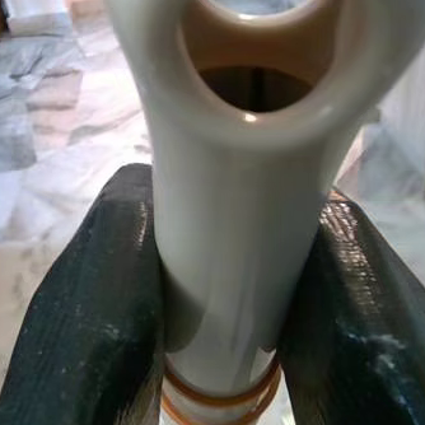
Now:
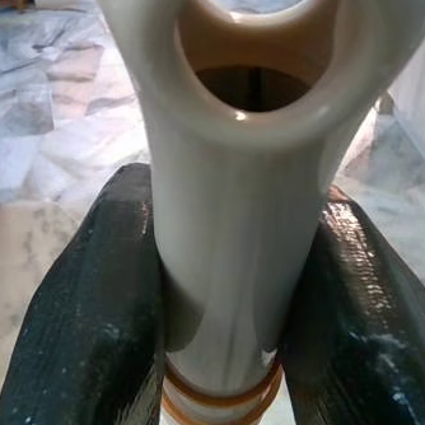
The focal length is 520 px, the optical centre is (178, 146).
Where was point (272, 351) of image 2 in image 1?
on the gripper
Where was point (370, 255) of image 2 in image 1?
on the gripper
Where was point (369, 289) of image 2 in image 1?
on the gripper
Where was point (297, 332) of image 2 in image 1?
on the gripper
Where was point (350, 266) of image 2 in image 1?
on the gripper
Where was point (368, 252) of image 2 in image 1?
on the gripper
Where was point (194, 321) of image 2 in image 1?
on the gripper
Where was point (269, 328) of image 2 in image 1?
on the gripper
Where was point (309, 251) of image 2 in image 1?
on the gripper
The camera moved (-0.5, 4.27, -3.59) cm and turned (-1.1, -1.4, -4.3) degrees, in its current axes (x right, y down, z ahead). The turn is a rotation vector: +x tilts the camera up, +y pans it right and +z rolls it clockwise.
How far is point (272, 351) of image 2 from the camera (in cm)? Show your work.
In image 1: it moves with the camera, so can't triangulate
Depth by eye: about 7.9 cm
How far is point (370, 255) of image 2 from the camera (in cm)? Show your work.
In image 1: it moves with the camera, so can't triangulate
Depth by eye: about 6.7 cm
